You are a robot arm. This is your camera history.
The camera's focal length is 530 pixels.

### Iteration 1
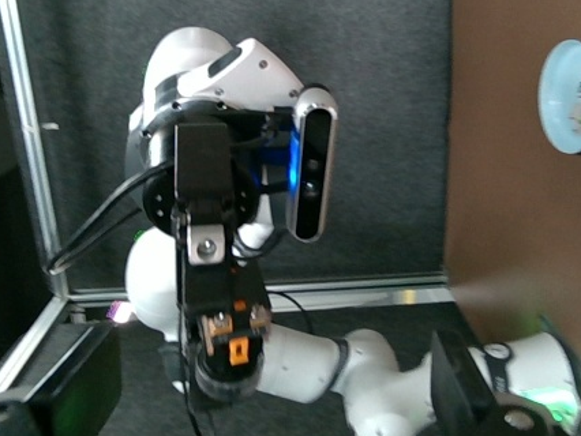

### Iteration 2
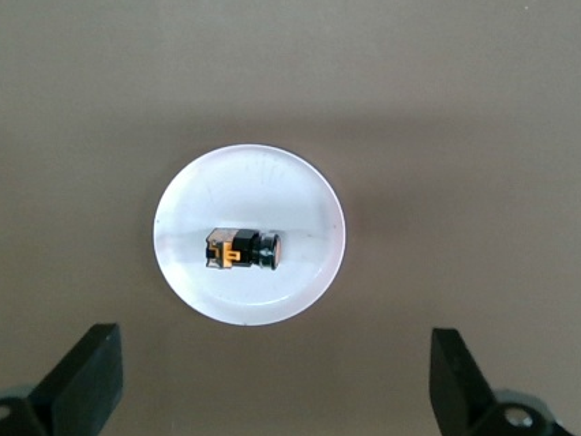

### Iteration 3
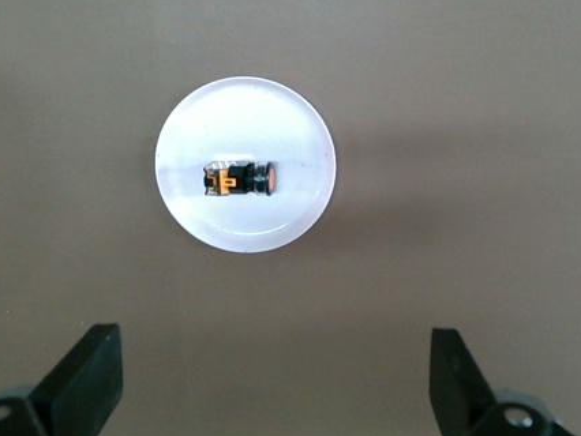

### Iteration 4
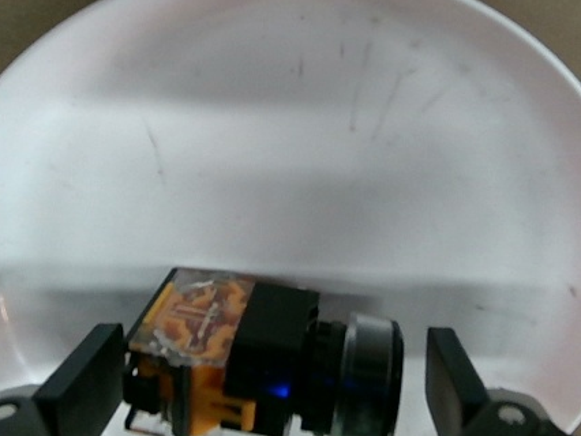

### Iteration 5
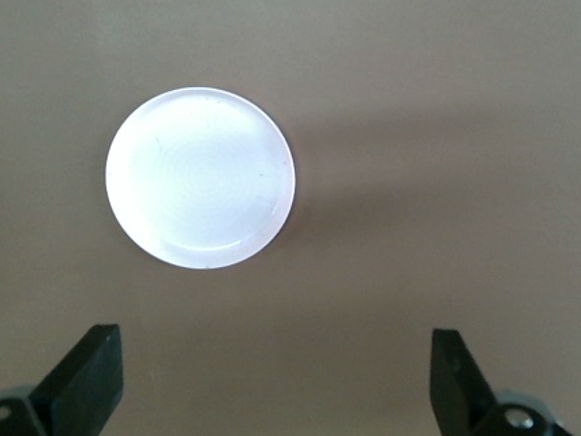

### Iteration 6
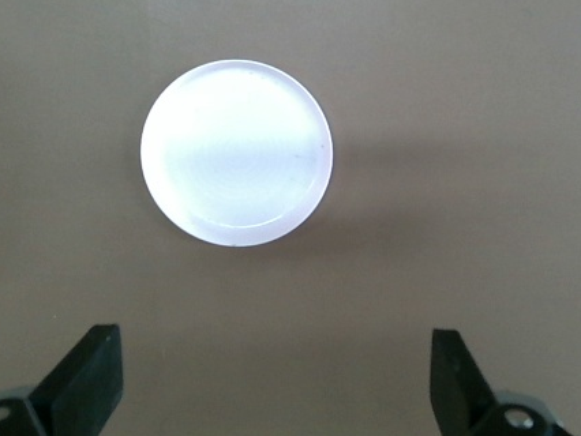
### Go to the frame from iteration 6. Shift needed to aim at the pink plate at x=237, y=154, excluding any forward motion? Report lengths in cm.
I'd say 6.3 cm to the left and 1.2 cm up.

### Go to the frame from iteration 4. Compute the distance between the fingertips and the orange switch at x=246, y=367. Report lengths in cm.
Roughly 4.0 cm.

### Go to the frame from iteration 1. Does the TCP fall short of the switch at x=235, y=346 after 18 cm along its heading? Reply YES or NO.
NO

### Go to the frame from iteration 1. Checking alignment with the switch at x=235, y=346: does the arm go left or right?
That's left.

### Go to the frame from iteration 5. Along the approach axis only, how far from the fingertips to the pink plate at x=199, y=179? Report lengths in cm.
Close to 37.4 cm.

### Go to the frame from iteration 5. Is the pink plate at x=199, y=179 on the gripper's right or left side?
Left for the pink plate at x=199, y=179.

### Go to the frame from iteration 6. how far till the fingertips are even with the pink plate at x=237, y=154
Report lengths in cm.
Estimated 36.8 cm.

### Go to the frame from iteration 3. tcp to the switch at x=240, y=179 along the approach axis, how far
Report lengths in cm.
35.9 cm forward.

